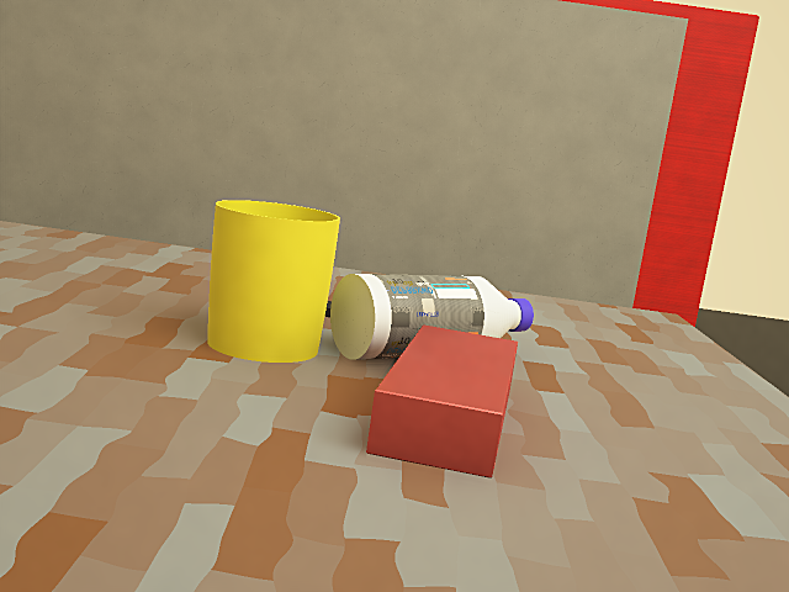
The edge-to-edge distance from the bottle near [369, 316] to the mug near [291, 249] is 0.9 cm.
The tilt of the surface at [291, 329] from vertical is 3 degrees.
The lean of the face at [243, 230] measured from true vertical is 1 degree.
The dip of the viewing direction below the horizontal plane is 11 degrees.
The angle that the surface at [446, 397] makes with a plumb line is 88 degrees.
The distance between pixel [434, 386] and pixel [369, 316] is 16.5 cm.
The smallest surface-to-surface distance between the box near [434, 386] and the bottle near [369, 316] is 1.1 cm.
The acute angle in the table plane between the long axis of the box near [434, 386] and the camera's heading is 9 degrees.
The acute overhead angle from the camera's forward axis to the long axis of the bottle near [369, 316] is 55 degrees.
